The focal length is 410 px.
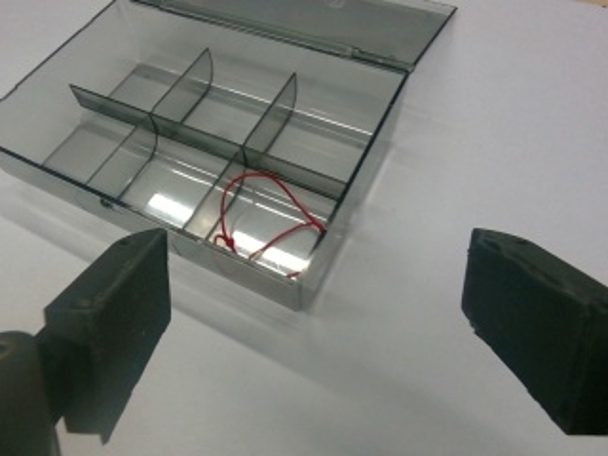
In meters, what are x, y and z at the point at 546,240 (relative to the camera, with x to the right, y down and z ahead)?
(0.114, 0.006, 0.202)

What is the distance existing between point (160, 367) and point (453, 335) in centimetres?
12.6

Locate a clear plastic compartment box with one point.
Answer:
(50, 181)

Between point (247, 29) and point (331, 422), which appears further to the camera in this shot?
point (247, 29)

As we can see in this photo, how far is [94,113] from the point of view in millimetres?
246

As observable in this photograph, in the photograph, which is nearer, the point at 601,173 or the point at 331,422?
the point at 331,422

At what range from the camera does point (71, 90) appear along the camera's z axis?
0.765 feet

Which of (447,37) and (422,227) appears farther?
(447,37)

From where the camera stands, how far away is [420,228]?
0.206 m

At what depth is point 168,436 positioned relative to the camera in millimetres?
161

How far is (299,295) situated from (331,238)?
3.0 centimetres

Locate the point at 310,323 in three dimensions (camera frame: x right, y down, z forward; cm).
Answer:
(0.3, 4.2, 18.3)

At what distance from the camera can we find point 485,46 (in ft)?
0.904

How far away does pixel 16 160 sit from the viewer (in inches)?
7.17

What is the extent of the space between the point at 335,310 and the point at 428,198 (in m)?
0.078

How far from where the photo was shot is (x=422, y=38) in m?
0.277

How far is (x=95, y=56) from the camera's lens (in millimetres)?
241

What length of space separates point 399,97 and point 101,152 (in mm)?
170
